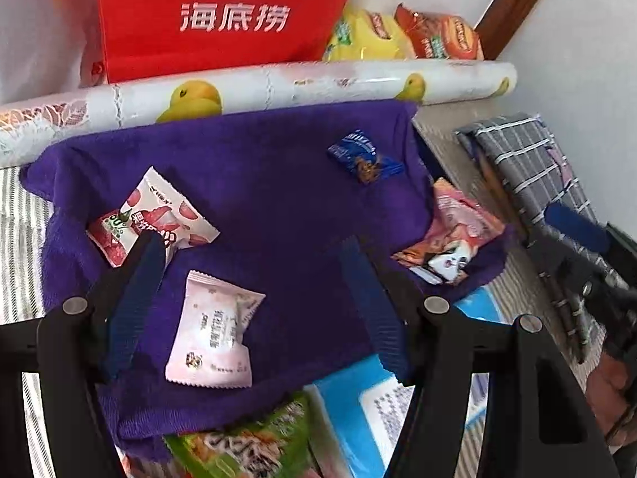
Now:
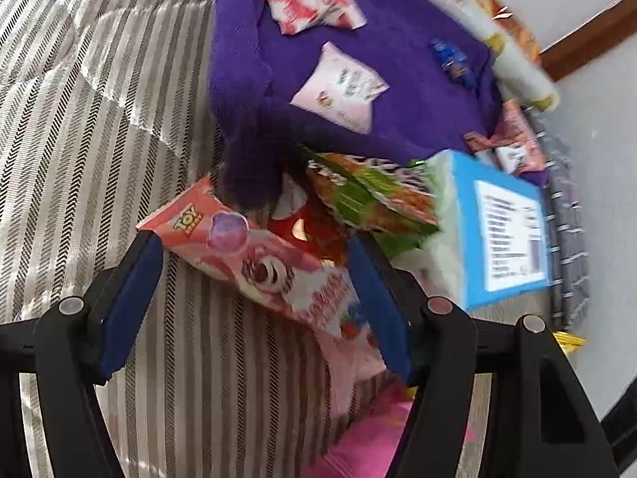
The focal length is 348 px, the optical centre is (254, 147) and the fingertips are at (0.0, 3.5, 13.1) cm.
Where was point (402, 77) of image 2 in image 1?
[294, 240]
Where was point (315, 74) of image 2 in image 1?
[179, 333]
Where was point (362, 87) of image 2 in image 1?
[225, 331]
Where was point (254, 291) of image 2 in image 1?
out of view
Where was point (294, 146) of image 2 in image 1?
[165, 439]
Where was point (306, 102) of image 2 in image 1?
[178, 372]
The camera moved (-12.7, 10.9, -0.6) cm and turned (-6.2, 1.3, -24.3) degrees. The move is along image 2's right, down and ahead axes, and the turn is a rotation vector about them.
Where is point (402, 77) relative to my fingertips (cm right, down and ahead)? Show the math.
Match in image 1: (294, 240)
Lens distortion: too large to triangulate
Estimated depth ≈ 27.4 cm
Right of the camera ≈ 12.7 cm
Down from the camera ≈ -6.0 cm
Offset = (right, down, depth) - fingertips = (12.7, -6.0, 27.4) - (0.0, 3.5, 13.1) = (12.7, -9.5, 14.3) cm
Would closing now pinch that exact spot? no
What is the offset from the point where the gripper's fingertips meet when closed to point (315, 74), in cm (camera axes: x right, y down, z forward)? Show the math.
Match in image 1: (179, 333)
Lens distortion: too large to triangulate
Estimated depth ≈ 20.2 cm
Right of the camera ≈ 3.7 cm
Down from the camera ≈ -4.3 cm
Offset = (right, down, depth) - fingertips = (3.7, -4.3, 20.2) - (0.0, 3.5, 13.1) = (3.7, -7.8, 7.1) cm
Would closing now pinch that exact spot? no
